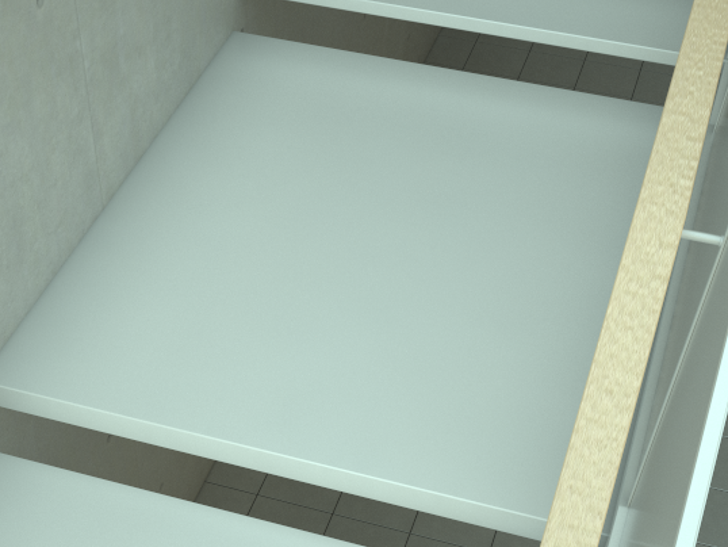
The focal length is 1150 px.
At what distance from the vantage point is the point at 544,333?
302 centimetres

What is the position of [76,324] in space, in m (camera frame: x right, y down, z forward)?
(-0.72, 0.11, 2.97)

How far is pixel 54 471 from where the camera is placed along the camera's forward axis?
276 centimetres

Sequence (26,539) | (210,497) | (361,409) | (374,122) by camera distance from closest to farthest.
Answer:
(26,539) < (361,409) < (374,122) < (210,497)

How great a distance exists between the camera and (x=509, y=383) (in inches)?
113

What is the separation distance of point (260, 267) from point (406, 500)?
857 mm

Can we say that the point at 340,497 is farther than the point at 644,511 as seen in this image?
Yes

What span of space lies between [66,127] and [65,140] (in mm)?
28

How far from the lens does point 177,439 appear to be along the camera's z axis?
8.85 feet

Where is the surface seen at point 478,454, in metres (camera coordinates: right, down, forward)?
(0.26, 0.39, 2.67)

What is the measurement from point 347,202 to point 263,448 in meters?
0.99

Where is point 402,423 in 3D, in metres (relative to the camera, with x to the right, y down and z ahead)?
(0.09, 0.33, 2.74)

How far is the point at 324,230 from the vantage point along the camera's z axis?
3.33m

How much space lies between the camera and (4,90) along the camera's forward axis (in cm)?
276

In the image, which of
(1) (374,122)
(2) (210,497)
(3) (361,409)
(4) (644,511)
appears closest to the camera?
(4) (644,511)

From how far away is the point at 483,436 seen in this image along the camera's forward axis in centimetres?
271

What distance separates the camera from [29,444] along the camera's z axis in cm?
309

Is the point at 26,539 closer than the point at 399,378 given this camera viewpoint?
Yes

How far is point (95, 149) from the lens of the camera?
10.7 feet

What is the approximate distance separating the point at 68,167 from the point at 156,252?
0.30 meters

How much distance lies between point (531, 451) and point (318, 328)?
2.11ft

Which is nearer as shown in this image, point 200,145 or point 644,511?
point 644,511

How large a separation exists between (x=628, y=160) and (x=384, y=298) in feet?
3.16
